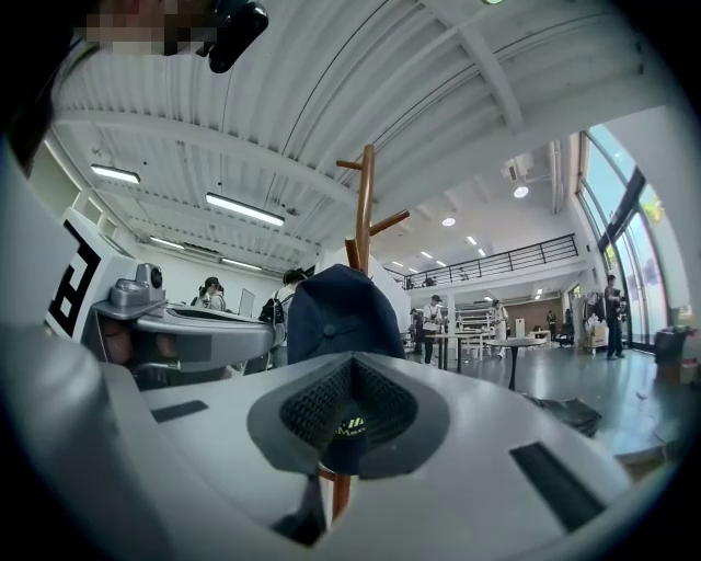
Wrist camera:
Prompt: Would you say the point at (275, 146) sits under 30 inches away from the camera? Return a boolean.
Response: false

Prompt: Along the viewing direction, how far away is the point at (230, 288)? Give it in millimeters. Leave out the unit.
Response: 4868

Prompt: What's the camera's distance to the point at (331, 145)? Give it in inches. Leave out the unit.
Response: 57.9

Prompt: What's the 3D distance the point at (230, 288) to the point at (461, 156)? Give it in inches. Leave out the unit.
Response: 256.8

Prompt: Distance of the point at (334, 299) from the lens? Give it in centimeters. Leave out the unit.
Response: 17.9

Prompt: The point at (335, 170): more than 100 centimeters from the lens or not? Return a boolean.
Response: true

